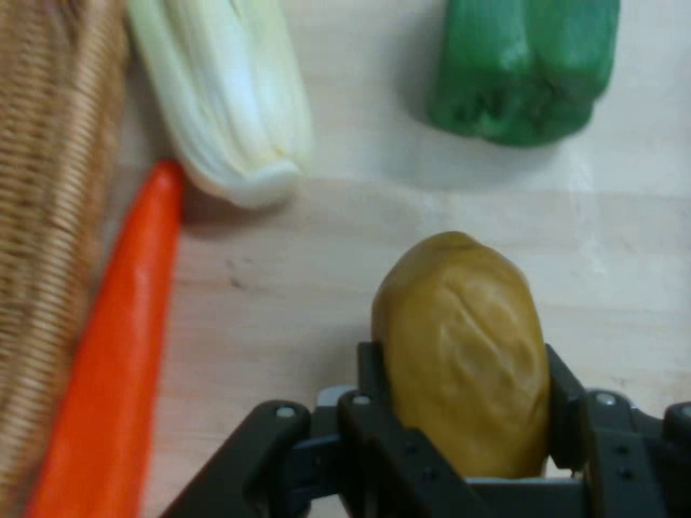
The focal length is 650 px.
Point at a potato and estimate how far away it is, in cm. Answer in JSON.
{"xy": [463, 346], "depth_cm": 15.2}
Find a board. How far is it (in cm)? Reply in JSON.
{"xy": [324, 280], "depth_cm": 26.9}
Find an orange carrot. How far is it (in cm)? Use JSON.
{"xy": [107, 366], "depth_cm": 23.7}
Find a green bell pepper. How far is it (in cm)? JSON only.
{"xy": [524, 65], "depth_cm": 23.0}
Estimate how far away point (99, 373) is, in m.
0.236
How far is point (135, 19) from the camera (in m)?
0.258
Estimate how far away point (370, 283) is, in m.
0.269
